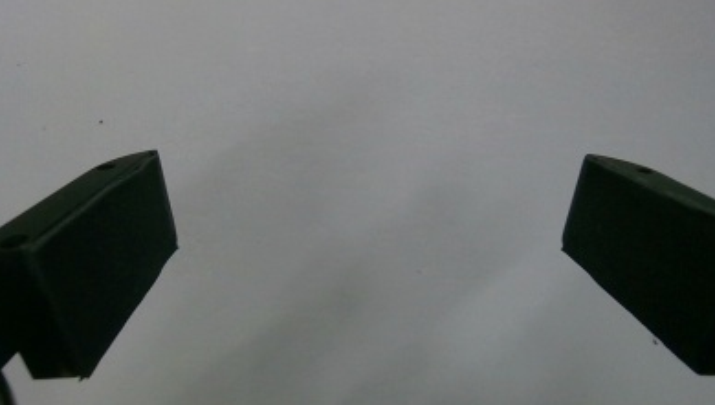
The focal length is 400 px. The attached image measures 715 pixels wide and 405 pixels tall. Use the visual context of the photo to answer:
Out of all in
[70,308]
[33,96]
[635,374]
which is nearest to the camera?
[70,308]

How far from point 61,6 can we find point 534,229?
0.280 meters

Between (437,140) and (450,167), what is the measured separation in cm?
1.5

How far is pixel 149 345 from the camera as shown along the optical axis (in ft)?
0.482

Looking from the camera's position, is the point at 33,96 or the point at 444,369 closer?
the point at 444,369

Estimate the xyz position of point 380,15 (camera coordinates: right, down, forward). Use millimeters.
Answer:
(12, -101, 216)

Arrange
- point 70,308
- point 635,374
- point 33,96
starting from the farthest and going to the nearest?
point 33,96 > point 635,374 > point 70,308

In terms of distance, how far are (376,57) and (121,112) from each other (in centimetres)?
13.0

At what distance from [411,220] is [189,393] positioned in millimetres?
106

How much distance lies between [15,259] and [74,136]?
166 mm

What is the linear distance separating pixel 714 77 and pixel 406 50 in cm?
14.7

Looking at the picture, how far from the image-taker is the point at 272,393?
140 mm

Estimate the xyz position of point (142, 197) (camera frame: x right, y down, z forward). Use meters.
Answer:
(-0.042, -0.001, 0.077)

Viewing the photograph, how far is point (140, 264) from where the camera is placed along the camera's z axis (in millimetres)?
76

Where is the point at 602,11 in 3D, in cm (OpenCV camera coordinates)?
(13.0, -10.1, 21.3)

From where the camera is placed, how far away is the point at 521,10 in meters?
0.215

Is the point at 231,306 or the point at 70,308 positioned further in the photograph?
the point at 231,306

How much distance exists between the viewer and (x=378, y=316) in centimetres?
15.1

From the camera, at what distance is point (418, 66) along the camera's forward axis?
0.659ft

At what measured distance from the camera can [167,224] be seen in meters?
0.086

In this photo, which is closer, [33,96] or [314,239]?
[314,239]

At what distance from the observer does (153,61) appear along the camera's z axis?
0.206 meters

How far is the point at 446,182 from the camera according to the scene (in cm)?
17.4
